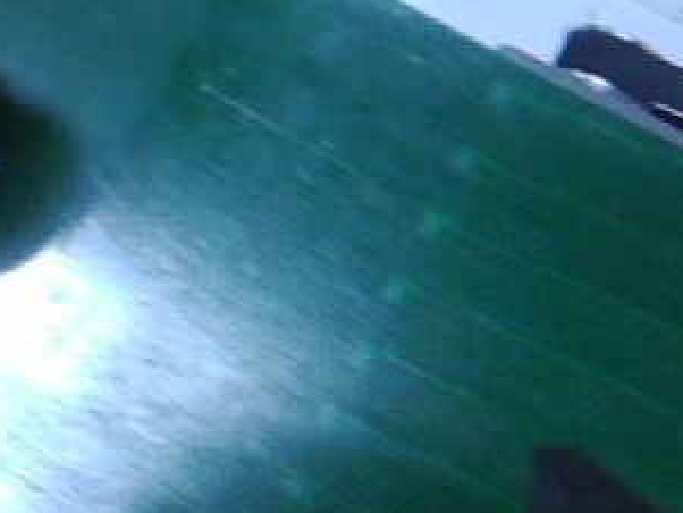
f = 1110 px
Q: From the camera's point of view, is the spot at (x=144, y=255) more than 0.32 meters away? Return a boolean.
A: false
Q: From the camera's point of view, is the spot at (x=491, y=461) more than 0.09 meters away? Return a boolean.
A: true
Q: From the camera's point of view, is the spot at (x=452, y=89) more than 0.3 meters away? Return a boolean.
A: false
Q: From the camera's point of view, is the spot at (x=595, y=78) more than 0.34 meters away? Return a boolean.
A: false
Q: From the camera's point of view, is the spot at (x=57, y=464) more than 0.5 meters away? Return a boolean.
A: false
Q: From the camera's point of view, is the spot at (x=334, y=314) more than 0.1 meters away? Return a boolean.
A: true
